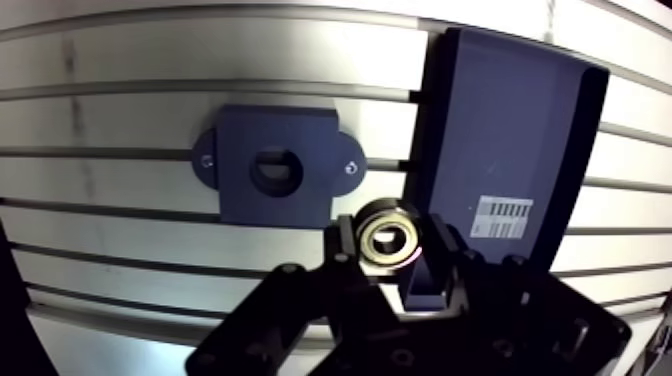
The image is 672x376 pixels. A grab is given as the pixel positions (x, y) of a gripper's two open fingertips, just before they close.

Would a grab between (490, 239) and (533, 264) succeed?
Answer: No

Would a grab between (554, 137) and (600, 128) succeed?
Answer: Yes

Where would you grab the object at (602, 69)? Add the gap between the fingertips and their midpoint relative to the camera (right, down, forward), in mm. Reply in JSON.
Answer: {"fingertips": [[543, 160], [600, 139]], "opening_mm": 61, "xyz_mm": [195, -33, 249]}

